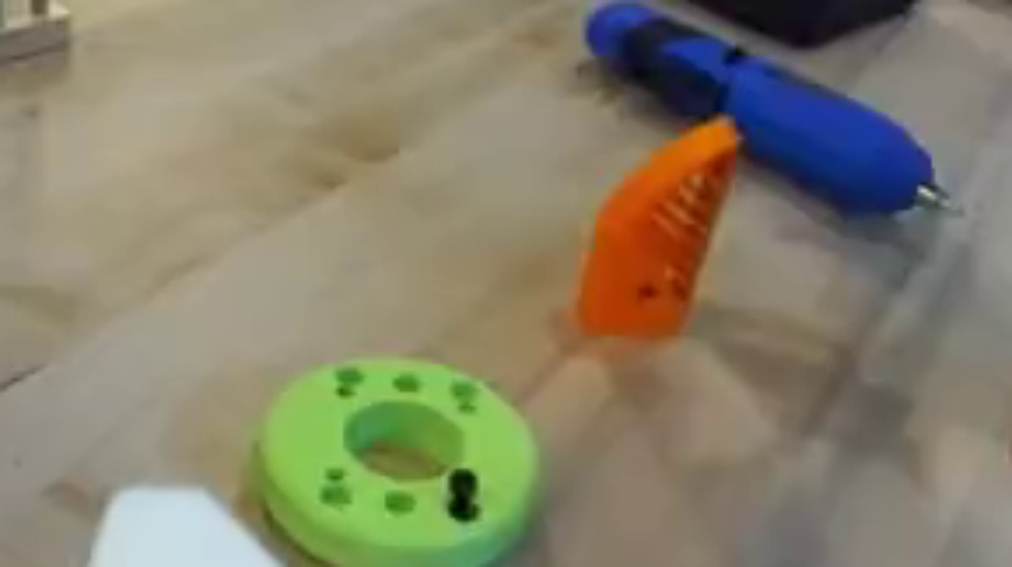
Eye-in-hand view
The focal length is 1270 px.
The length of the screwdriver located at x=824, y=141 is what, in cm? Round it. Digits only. 21
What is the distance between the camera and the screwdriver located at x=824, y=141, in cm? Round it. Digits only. 60
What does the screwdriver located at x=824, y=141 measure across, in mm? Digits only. 42
